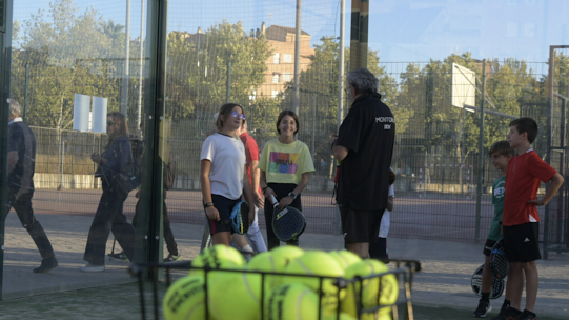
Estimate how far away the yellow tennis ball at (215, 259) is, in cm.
212.9
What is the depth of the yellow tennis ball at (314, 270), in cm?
203.2
